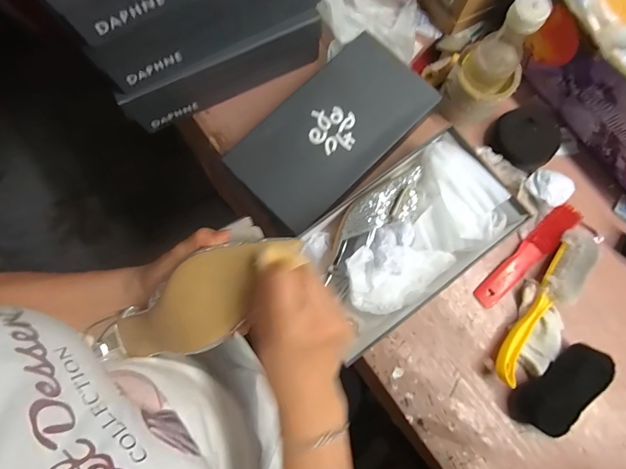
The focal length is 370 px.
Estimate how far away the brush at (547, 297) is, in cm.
48.8
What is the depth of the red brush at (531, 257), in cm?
52.1
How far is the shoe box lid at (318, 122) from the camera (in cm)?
53.4
